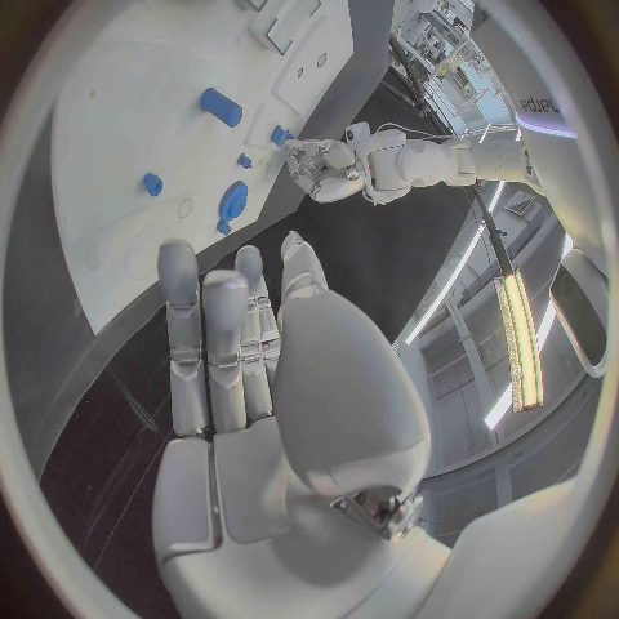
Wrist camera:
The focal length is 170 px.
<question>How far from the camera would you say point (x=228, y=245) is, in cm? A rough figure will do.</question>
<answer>37 centimeters.</answer>
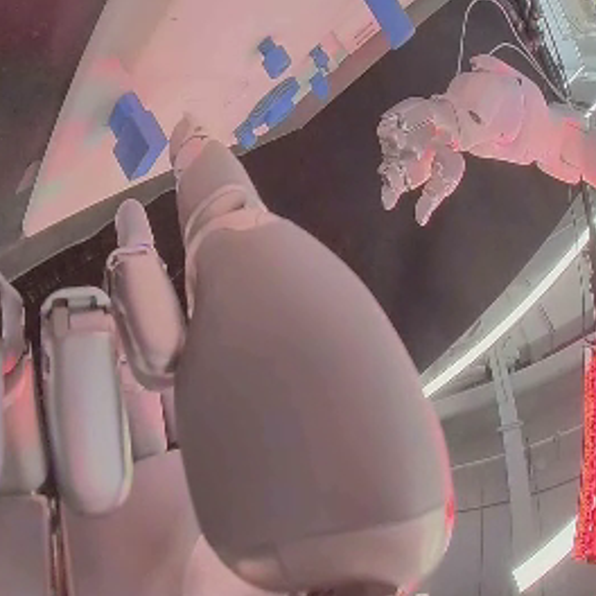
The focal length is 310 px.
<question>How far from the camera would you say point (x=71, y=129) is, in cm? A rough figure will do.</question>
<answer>9 centimeters.</answer>
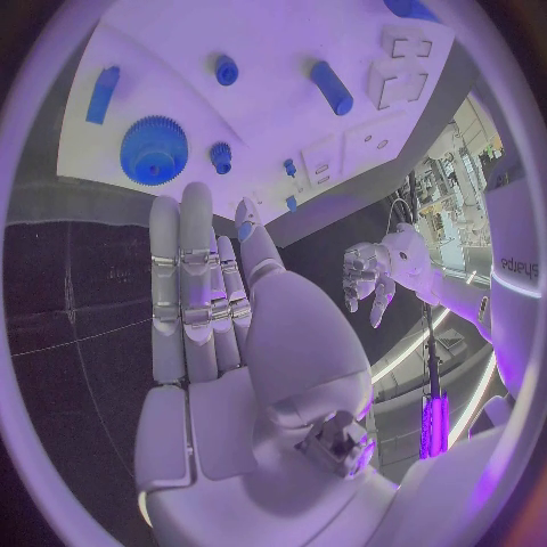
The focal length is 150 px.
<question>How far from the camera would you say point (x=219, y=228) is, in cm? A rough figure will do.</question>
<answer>30 centimeters.</answer>
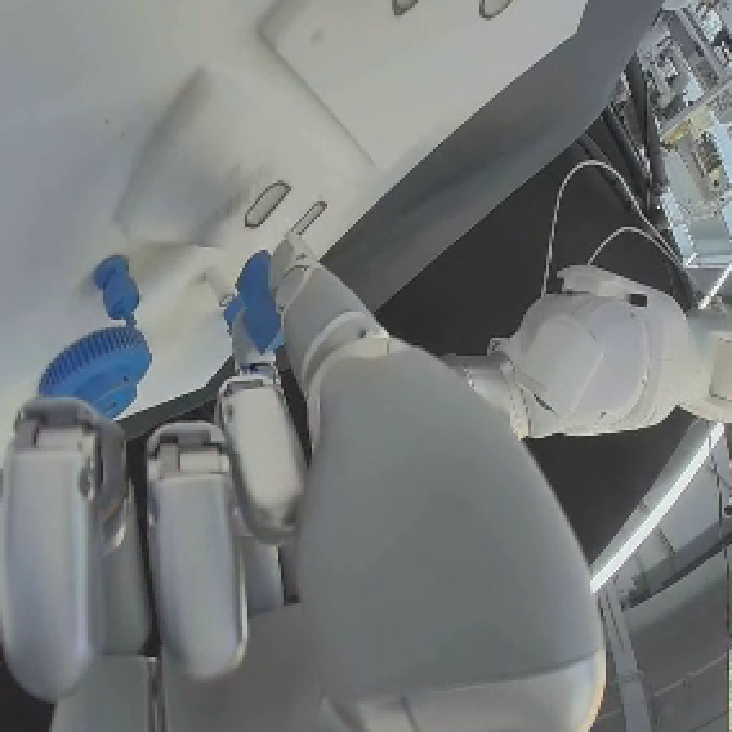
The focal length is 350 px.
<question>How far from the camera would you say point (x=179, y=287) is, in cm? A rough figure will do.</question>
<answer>15 centimeters.</answer>
